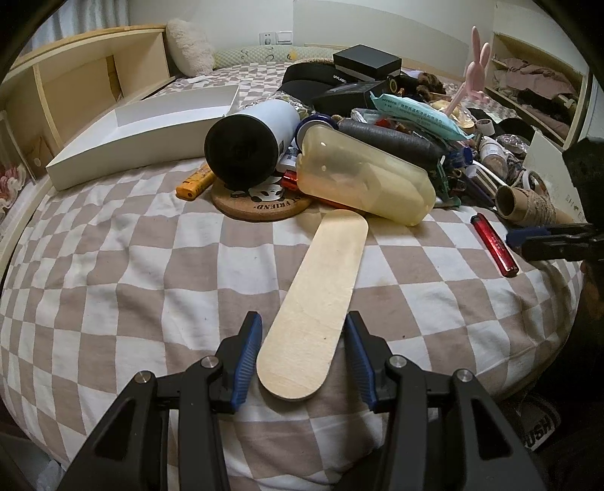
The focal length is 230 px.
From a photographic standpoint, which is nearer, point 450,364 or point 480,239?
point 450,364

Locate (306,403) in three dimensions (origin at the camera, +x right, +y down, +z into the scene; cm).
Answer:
(0.3, 7.1, 9.8)

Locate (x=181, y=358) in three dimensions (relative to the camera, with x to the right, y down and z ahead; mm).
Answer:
(-63, 53, 105)

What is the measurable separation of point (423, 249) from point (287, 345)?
132 mm

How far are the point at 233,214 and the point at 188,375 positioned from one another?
0.439ft

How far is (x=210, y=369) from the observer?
0.236ft

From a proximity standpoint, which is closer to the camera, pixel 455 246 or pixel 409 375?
pixel 409 375

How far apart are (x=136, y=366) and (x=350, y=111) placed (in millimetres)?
373

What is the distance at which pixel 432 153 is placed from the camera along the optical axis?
7.17 inches

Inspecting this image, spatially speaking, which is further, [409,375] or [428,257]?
[428,257]

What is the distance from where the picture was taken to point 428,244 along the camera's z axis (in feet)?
0.56

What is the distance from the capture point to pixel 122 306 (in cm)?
11.7

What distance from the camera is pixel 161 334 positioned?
0.11 meters

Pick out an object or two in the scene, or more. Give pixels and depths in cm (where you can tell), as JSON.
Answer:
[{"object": "bed", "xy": [113, 264], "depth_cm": 13.5}, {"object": "white container", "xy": [143, 128]}, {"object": "wooden paddle", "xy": [313, 302], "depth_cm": 11.9}]

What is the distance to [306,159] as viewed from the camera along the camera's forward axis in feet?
0.49

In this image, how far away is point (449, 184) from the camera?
203 mm

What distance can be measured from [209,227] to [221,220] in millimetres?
11

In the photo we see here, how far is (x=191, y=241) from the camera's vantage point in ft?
0.51
